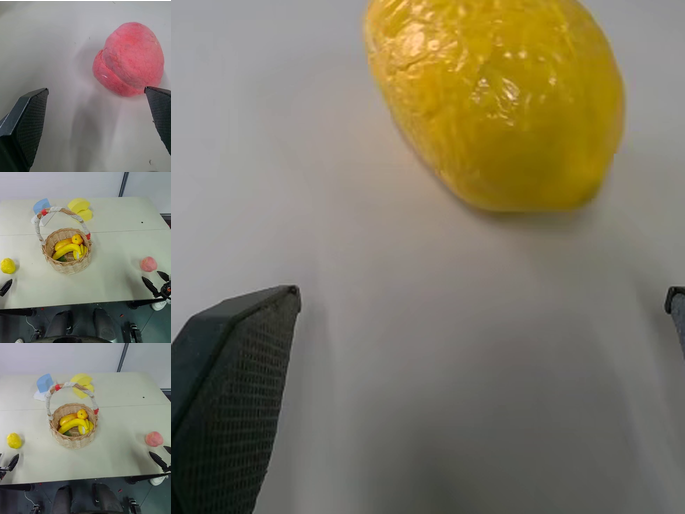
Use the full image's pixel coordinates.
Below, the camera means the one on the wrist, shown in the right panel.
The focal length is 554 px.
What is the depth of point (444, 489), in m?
0.096
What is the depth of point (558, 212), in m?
0.131
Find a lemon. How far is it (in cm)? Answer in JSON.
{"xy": [495, 76], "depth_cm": 10.6}
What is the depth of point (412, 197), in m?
0.133
